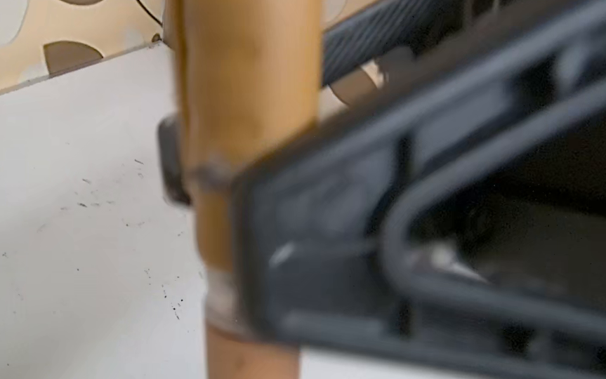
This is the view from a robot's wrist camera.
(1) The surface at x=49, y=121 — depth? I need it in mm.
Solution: approx. 586 mm
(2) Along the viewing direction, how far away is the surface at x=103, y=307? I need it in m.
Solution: approx. 0.42 m
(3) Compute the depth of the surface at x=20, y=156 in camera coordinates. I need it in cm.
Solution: approx. 53 cm
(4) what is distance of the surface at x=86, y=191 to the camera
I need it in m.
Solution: approx. 0.52 m
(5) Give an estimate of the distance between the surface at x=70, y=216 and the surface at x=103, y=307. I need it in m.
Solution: approx. 0.12 m
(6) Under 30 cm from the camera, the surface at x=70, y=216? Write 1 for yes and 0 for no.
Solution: 0
